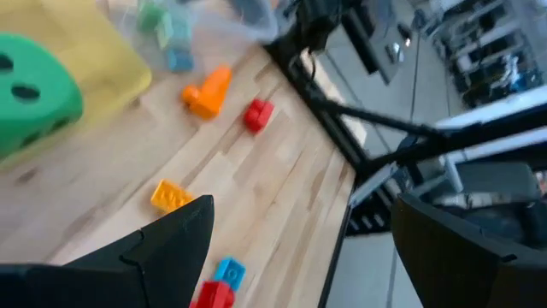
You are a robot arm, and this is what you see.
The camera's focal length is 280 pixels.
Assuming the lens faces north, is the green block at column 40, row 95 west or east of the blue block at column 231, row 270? west
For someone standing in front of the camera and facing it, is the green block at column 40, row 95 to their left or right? right
